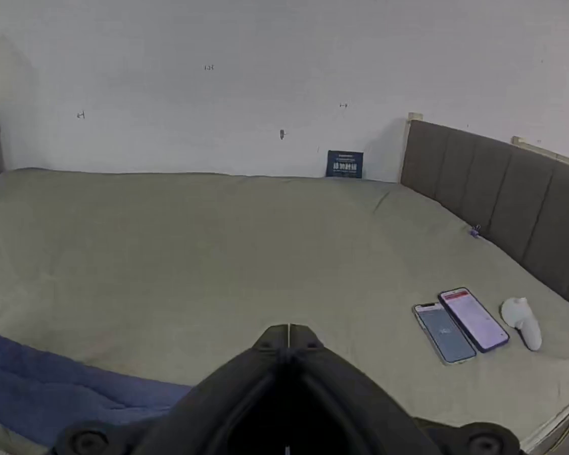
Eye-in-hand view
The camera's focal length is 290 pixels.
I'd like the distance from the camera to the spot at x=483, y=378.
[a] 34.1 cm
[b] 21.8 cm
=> [a]
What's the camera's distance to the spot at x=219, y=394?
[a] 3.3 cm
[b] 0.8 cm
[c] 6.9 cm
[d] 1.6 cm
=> [c]
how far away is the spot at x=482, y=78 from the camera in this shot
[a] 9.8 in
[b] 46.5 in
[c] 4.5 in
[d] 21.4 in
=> [b]
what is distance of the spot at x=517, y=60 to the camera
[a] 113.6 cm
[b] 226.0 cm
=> [a]
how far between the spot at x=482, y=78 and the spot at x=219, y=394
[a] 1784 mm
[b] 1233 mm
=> [a]
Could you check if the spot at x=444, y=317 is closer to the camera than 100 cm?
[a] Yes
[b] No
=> [a]
